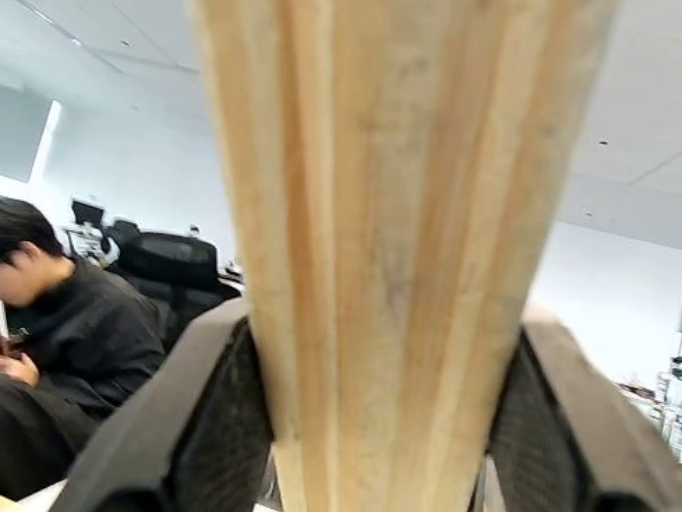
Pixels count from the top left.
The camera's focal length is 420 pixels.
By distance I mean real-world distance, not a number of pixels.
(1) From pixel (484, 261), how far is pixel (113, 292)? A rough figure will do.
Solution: 1225 mm
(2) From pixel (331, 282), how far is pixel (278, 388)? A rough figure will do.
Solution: 26 mm
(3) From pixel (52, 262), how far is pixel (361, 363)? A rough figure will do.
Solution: 1223 mm
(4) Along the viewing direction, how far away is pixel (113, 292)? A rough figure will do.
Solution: 1124 mm
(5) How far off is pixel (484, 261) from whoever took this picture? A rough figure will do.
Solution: 60 mm
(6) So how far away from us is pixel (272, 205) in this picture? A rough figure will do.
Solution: 61 mm
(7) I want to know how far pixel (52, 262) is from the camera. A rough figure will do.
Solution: 1073 mm
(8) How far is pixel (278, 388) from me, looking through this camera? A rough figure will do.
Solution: 77 mm
